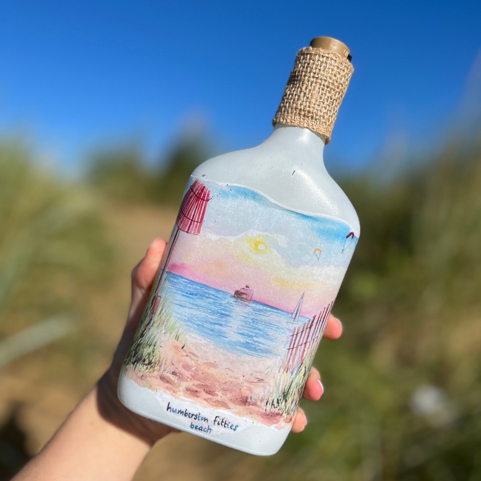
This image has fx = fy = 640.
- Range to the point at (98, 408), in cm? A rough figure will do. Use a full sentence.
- The point at (98, 408) sits 37 centimetres from the camera.
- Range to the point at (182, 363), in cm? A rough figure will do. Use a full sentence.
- The point at (182, 363) sits 30 centimetres from the camera.
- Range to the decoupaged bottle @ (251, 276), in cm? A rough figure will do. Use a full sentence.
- The decoupaged bottle @ (251, 276) sits 30 centimetres from the camera.
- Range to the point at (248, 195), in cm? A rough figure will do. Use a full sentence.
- The point at (248, 195) sits 30 centimetres from the camera.
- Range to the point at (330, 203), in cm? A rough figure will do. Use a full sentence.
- The point at (330, 203) sits 30 centimetres from the camera.
